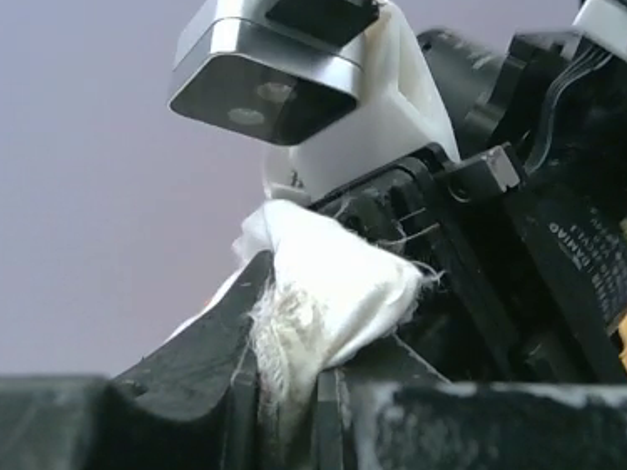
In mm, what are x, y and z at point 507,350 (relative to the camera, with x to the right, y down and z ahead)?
(43, 26, 146)

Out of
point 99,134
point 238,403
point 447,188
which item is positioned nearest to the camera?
point 238,403

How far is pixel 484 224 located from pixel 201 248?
2.093 feet

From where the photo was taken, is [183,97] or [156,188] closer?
[183,97]

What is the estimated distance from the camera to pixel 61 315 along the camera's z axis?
0.751 metres

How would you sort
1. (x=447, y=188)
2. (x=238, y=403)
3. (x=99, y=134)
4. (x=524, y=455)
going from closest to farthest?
(x=524, y=455) < (x=238, y=403) < (x=447, y=188) < (x=99, y=134)

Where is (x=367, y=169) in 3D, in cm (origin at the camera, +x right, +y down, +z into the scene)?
(1.3, -1.6, 16.1)

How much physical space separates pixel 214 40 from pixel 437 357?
88 mm

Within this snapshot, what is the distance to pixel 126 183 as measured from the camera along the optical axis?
0.726 meters

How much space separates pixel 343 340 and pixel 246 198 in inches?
26.70

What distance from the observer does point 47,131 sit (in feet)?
2.265

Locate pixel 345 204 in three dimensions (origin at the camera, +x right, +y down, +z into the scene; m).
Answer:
(0.007, -0.007, 0.148)

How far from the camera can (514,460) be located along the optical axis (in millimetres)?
33

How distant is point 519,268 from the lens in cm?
15.1

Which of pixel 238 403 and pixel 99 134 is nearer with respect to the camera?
pixel 238 403

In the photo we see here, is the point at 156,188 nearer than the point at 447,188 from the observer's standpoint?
No

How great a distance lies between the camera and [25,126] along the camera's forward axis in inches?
26.94

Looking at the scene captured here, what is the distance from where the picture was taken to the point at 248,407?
68mm

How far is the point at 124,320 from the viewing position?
768 millimetres

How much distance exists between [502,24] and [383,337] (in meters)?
0.812

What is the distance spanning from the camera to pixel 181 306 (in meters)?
0.779

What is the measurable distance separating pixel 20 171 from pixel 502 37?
23.47 inches

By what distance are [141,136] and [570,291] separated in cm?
62.6
